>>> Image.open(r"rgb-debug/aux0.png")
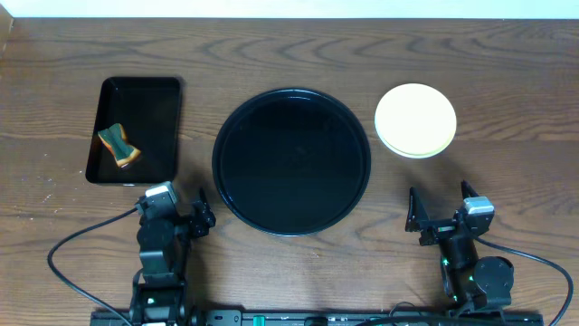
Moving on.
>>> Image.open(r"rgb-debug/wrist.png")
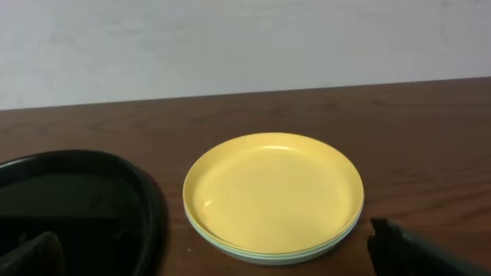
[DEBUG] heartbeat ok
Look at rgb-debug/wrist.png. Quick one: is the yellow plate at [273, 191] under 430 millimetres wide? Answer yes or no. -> yes
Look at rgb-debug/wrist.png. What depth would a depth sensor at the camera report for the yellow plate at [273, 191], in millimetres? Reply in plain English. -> 355 millimetres from the camera.
